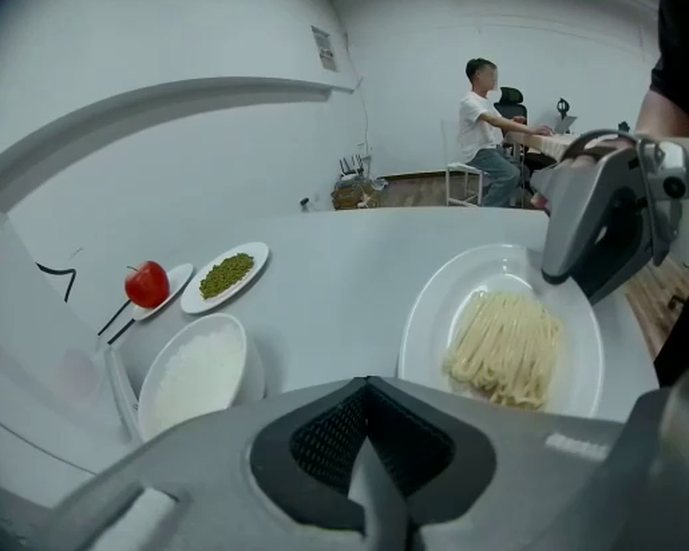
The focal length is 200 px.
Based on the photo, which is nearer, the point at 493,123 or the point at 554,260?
the point at 554,260

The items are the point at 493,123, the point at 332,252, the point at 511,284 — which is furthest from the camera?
the point at 493,123

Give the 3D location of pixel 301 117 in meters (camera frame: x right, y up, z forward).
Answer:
(-0.453, 1.548, 1.700)

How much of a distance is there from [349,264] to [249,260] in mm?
164

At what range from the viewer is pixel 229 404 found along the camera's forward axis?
8.7 cm

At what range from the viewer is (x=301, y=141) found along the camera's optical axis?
175.7 centimetres

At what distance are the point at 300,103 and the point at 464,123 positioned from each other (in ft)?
5.032

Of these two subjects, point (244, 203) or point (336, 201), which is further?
point (336, 201)

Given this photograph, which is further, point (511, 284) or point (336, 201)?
point (336, 201)

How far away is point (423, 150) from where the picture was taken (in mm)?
2547

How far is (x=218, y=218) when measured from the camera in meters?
1.163

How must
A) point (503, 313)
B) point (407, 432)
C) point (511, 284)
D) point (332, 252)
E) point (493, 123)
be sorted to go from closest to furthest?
point (407, 432), point (503, 313), point (511, 284), point (332, 252), point (493, 123)

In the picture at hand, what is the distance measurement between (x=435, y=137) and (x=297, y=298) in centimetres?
320.8

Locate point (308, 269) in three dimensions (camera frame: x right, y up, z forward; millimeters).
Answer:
(-44, 7, 243)

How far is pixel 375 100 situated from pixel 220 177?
99.78 inches

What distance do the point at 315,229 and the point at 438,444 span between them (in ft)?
1.053

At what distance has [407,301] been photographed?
0.534ft

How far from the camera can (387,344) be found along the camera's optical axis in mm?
138

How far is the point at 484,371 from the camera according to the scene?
9.3cm

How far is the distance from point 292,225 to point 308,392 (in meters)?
0.332

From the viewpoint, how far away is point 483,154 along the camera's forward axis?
1.302 m

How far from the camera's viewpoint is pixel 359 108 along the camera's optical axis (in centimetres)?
250.3

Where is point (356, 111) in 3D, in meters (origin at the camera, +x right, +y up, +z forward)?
(0.117, 2.395, 2.496)
